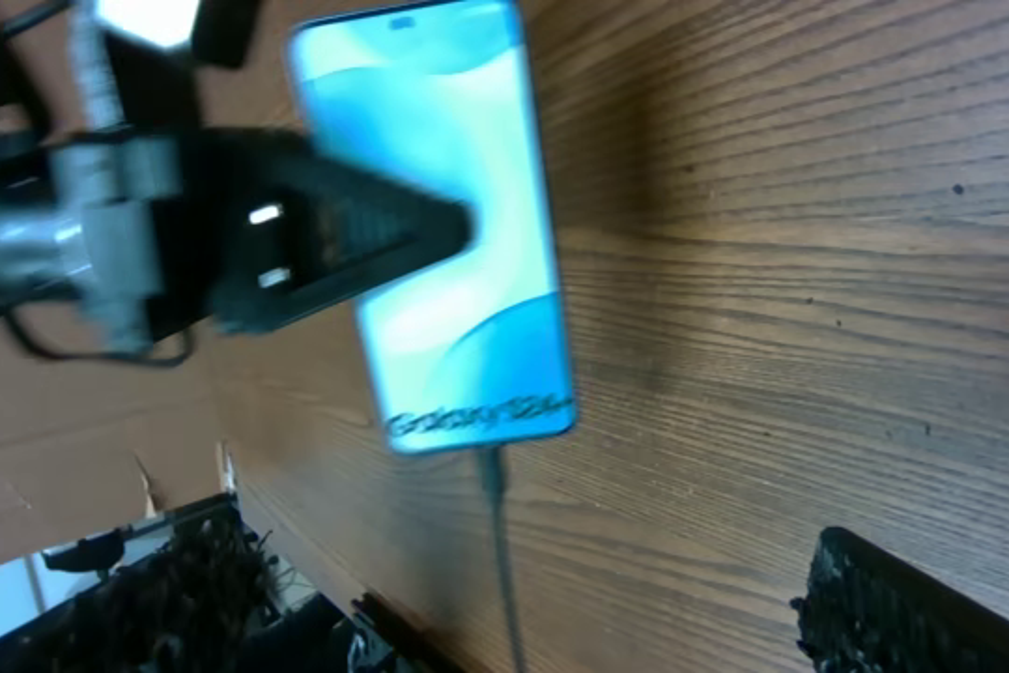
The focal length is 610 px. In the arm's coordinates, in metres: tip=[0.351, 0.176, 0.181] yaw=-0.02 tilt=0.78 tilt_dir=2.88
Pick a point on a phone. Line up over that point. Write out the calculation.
Phone: pixel (412, 73)
Where the gripper would land: (889, 338)
Error right in the picture ≈ -0.122 m
Error up in the picture ≈ 0.090 m
Picture right, in the arm's axes = (cos(yaw), sin(yaw)) = (cos(-0.02), sin(-0.02)) = (1.000, -0.020)
Picture up, in the arm's axes = (-sin(yaw), cos(yaw)) = (0.020, 1.000)
Move = error right × picture right + error up × picture up = -0.122 × (1.000, -0.020) + 0.090 × (0.020, 1.000) = (-0.120, 0.092) m
Target = tip + move = (0.351, 0.176) + (-0.120, 0.092) = (0.231, 0.268) m
Distance to move = √((-0.120)² + 0.092²) = 0.151 m
Lined up before the move (within 0.02 m)? 0.151 ≥ 0.02, so no
